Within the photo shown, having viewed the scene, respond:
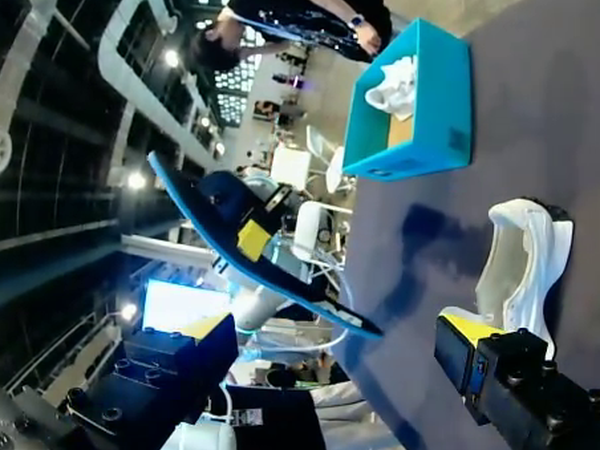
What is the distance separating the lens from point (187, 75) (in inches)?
265.20

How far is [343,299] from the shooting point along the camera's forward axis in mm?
1007

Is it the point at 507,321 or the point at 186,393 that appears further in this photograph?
the point at 507,321

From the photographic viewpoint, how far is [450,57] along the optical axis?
1.419 ft

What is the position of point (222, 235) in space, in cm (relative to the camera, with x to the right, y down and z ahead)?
(-6.7, 0.9, 23.5)

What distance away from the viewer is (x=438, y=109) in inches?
16.85

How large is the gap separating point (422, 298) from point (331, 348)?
0.620 m

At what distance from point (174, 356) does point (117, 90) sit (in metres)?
6.676

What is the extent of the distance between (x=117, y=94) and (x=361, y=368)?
21.829ft

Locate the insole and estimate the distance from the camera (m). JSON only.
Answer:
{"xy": [205, 223], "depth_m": 0.220}

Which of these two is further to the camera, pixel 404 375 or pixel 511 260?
pixel 404 375

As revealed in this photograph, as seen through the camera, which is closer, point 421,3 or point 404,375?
point 404,375

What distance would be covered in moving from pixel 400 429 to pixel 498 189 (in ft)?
1.872

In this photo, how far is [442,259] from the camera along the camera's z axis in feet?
1.645

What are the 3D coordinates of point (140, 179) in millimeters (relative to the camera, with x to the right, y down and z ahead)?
(-4190, -1110, 6348)

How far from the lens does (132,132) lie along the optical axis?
220.40 inches

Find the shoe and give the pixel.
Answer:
(525, 263)

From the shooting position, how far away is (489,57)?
386 mm

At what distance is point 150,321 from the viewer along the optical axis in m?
1.721
